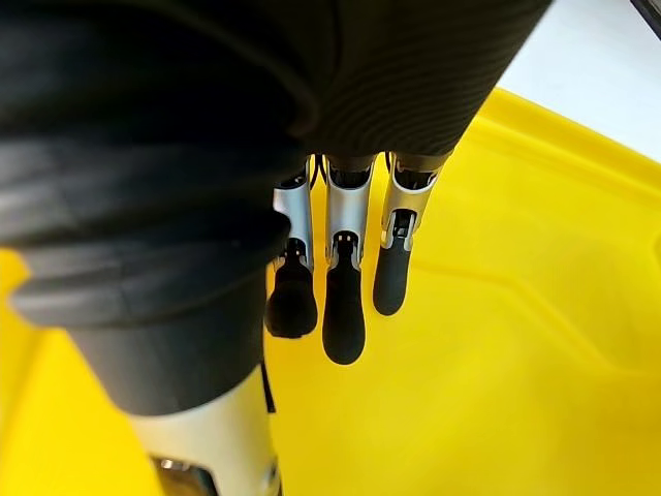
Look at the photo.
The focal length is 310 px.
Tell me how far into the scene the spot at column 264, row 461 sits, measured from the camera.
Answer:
73 mm
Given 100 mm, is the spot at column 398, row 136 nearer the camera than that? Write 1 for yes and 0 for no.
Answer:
1
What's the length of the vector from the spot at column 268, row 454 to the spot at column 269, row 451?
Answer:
1 mm
